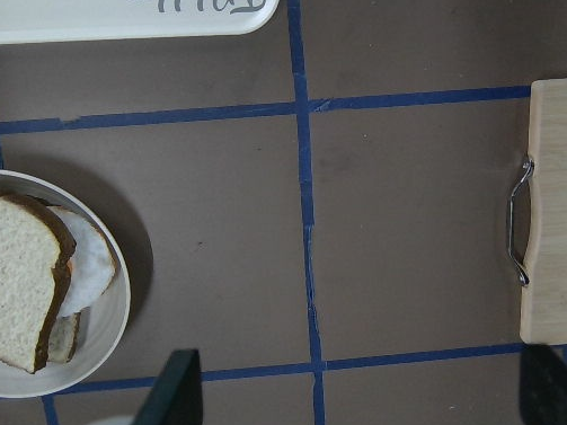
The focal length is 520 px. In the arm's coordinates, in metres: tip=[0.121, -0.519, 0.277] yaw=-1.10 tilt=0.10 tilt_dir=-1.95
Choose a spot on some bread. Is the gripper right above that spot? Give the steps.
Bread: pixel (14, 247)
Going straight down, the gripper lands at: (311, 178)
Offset right in the image ≈ -0.223 m
Offset up in the image ≈ -0.037 m
Image right, in the arm's axes = (cos(yaw), sin(yaw)) = (cos(-1.10), sin(-1.10)) = (0.454, -0.891)
Image up, in the arm's axes = (-sin(yaw), cos(yaw)) = (0.891, 0.454)
Move = offset right * image right + offset up * image up = -0.223 * (0.454, -0.891) + (-0.037) * (0.891, 0.454) = (-0.134, 0.182) m
New position = tip + move = (0.121, -0.519) + (-0.134, 0.182) = (-0.013, -0.337) m
Distance to move = sqrt((-0.134)^2 + 0.182^2) = 0.226 m
Lined up (within 0.02 m)? 0.226 >= 0.02, so no
